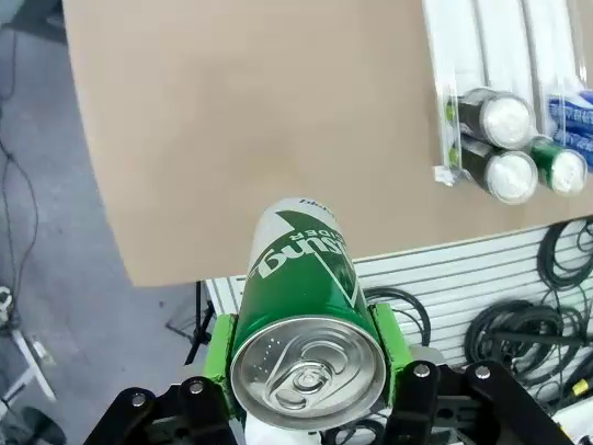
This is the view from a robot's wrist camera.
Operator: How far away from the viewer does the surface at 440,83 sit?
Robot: Roughly 45.6cm.
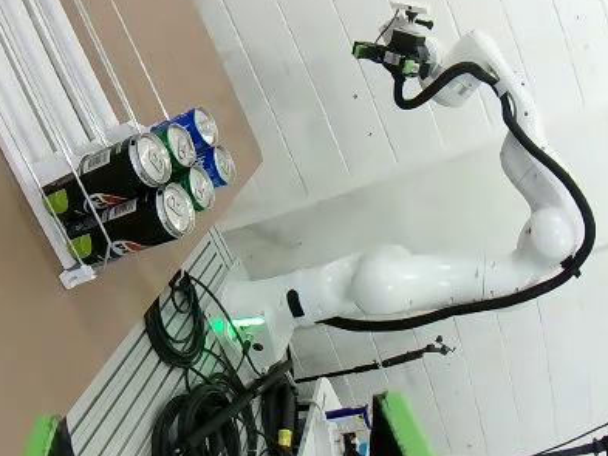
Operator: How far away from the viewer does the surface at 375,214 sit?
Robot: Roughly 220.4cm.
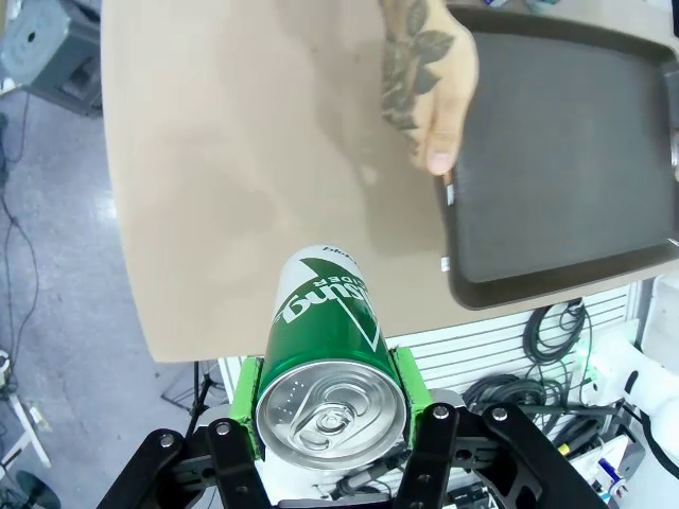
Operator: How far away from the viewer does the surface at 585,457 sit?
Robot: Roughly 85.1cm.
